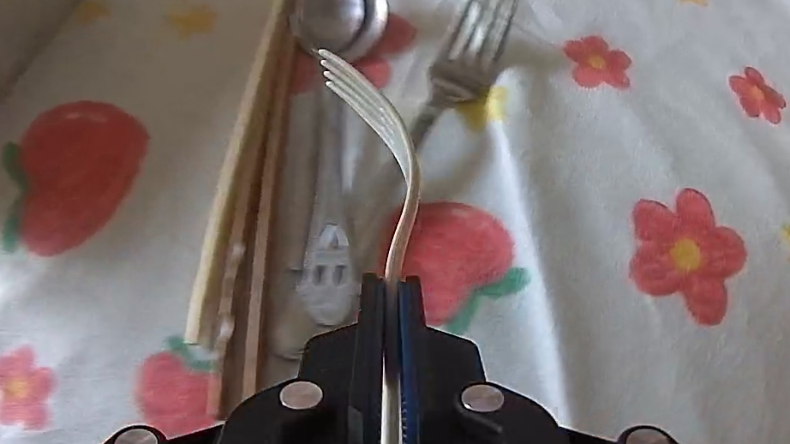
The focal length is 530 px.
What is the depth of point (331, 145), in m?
0.21
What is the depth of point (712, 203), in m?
0.20
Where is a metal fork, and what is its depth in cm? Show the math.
Location: (467, 65)
Edges: (436, 57), (491, 87)
Apparent span = sqrt((491 - 436)^2 + (87 - 57)^2) = 63 px
True span: about 2.8 cm
Distance = focal length * true span / apparent span = 530 * 2.8 / 63 = 23.6 cm
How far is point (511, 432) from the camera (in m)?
0.07
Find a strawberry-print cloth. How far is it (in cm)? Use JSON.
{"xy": [681, 225], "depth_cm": 19.0}
